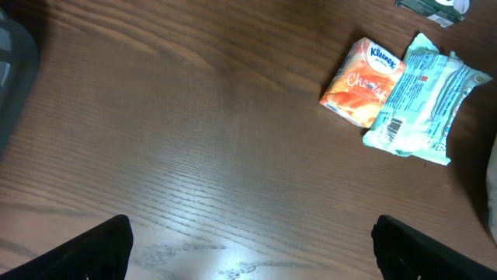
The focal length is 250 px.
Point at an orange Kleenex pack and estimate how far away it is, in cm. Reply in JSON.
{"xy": [370, 73], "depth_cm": 24.0}
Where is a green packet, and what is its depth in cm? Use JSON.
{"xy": [408, 132], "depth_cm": 24.9}
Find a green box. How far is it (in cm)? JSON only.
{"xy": [446, 12], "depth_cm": 24.8}
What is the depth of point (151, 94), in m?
0.26
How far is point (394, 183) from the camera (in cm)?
28.8
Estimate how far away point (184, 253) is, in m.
0.28
